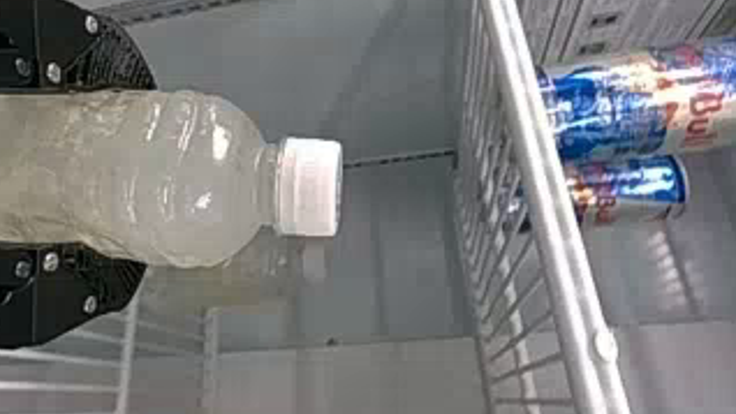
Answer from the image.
If a crop mistakenly cut the bottle seen at (140, 172) out of the photo, which half was kept, right or left? -> right
To narrow the gap between the bottle seen at (140, 172) and the smooth white cap seen at (311, 158) by nudging only the smooth white cap seen at (311, 158), which side of the smooth white cap seen at (311, 158) do you touch, left or right, in the camera's view? -> right
